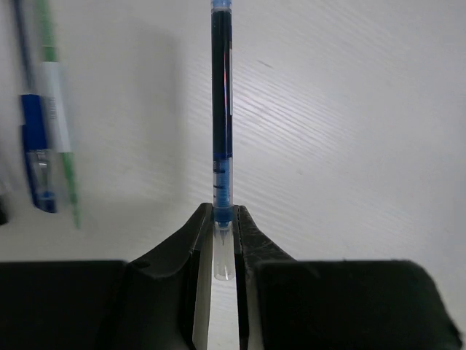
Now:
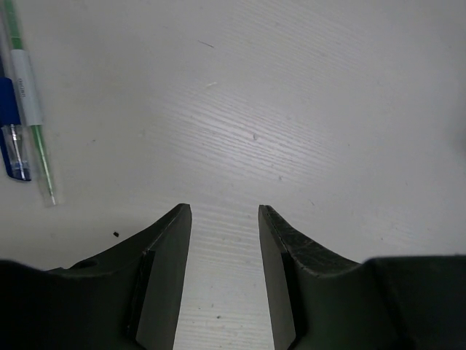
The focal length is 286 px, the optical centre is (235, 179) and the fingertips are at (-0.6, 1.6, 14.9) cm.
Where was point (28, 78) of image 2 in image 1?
[60, 97]
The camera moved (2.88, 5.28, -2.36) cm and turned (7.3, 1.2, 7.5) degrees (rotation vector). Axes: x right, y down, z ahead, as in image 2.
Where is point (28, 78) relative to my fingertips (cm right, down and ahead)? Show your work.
In image 1: (60, 97)
Lens distortion: small
With the camera's turn undone = (60, 97) rotated by (-7.3, -1.2, -7.5) degrees = (49, 158)
Parallax in y = 158 - 78 = 80 px
Pixels from centre = 158 - 179 = -21 px
Depth = (focal length * move down - pixels from centre * move ahead) / parallax = (286 * 5.28 - (-21) * (-2.36)) / 80 = (1510.08 - 49.56) / 80 = 1460.52 / 80 = 18.3 cm
Right of the camera ~ -13.5 cm
Down from the camera ~ -6.5 cm
From the fingertips = (right, down, depth) - fingertips = (-13.5, -6.5, 18.3) - (-0.6, 1.6, 14.9) = (-12.9, -8.1, 3.4) cm
If I closed now, would that point be between the fingertips? no
